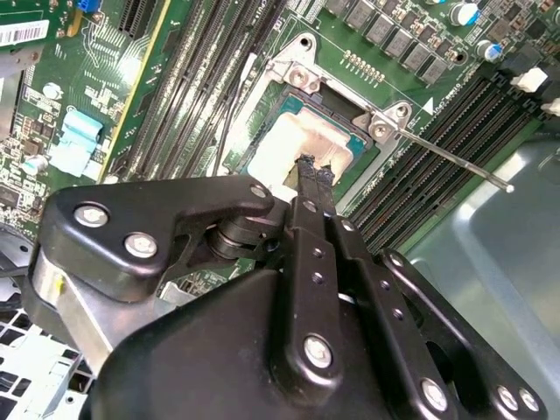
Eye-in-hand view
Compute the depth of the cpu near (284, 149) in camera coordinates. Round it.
Its depth is about 0.17 meters.
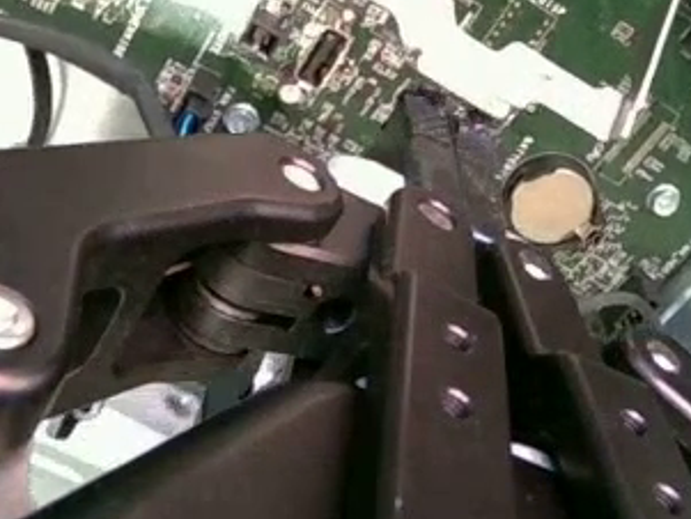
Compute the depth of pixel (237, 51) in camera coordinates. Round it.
Its depth is about 0.20 meters.
